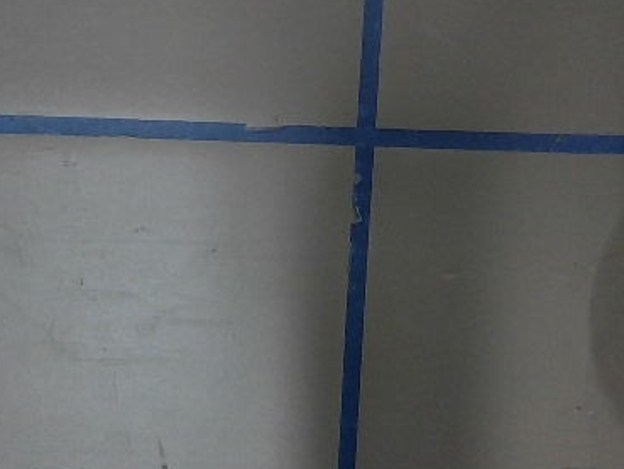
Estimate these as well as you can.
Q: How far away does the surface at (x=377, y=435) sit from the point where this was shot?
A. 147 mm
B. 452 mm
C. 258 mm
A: B
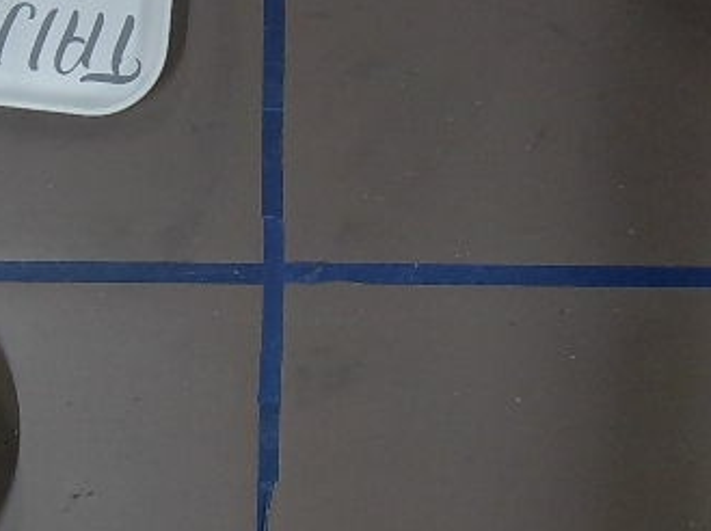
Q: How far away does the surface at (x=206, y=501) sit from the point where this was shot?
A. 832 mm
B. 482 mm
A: B
